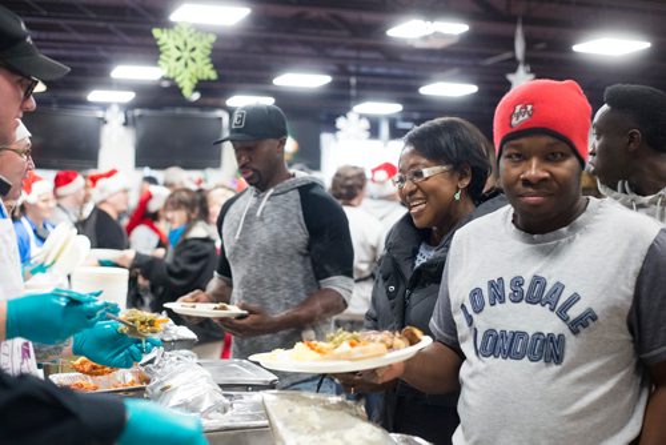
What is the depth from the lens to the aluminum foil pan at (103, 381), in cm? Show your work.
Edge pixels: (54, 382), (147, 377)
True size across the view: about 28.7 cm
Apparent size = sqrt((147 - 54)^2 + (382 - 377)^2) = 93 px
Focal length: about 830 px
Distance from the camera = focal length * true size / apparent size = 830 * 28.7 / 93 = 256.1 cm
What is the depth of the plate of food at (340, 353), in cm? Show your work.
Edge pixels: (250, 356), (424, 348)
True size across the view: about 36.3 cm
Apparent size = sqrt((424 - 250)^2 + (356 - 348)^2) = 174 px
Distance from the camera = focal length * true size / apparent size = 830 * 36.3 / 174 = 173.2 cm
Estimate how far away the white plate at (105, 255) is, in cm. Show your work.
Edge pixels: (89, 252), (123, 252)
True size across the view: about 18.8 cm
Apparent size = 123 - 89 = 34 px
Distance from the camera = focal length * true size / apparent size = 830 * 18.8 / 34 = 458.9 cm
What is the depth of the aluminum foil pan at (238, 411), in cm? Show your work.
Edge pixels: (202, 419), (266, 414)
True size across the view: about 14.5 cm
Apparent size = sqrt((266 - 202)^2 + (419 - 414)^2) = 64 px
Distance from the camera = focal length * true size / apparent size = 830 * 14.5 / 64 = 188.0 cm
